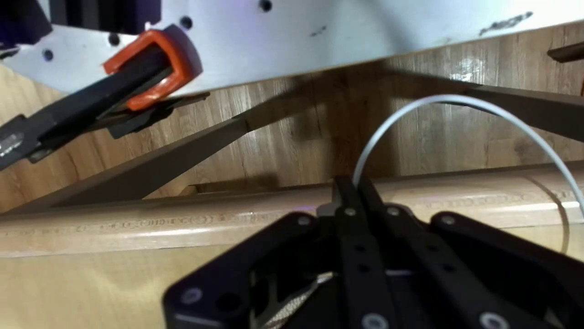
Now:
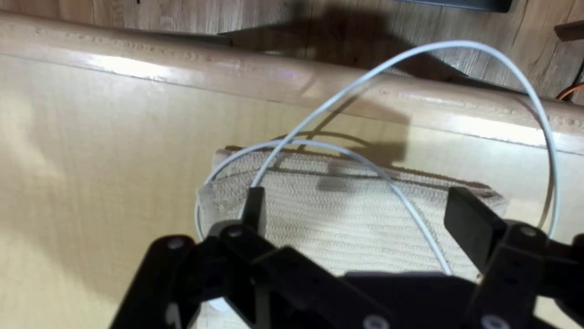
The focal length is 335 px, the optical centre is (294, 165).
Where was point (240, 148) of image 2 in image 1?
hidden
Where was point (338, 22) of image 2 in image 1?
[338, 74]
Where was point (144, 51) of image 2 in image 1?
[166, 225]
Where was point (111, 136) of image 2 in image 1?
[156, 301]
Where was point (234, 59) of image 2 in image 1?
[244, 211]
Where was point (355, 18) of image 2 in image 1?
[353, 66]
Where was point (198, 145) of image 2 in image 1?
hidden
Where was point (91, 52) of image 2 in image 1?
[122, 236]
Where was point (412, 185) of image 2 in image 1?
hidden
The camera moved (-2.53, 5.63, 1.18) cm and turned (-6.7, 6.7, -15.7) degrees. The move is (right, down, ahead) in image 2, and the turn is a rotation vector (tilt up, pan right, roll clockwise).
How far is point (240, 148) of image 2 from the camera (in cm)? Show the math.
Match in image 1: hidden, so can't triangulate
Depth by eye ≈ 22.1 cm
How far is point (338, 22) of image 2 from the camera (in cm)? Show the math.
Match in image 1: (338, 74)
Lens distortion: small
Corrected for the turn = (338, 74) rotated by (6.7, -6.7, 15.7) degrees = (329, 43)
Shift in y = 43 - 22 = 21 px
Pixels from centre = 43 - 165 = -122 px
Depth = (focal length * move down - pixels from centre * move ahead) / shift = (335 * 5.63 - (-122) * 1.18) / 21 = (1886.05 - (-143.96)) / 21 = 2030.01 / 21 = 96.7 cm
